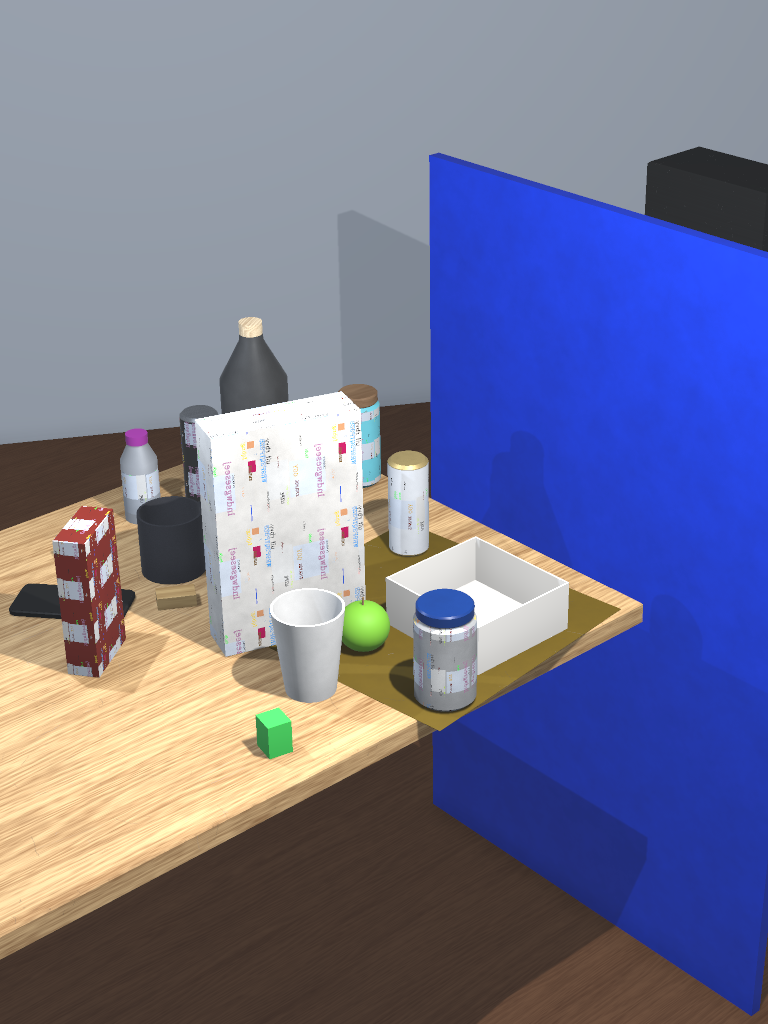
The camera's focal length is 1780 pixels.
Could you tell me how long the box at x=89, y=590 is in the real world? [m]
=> approximately 0.20 m
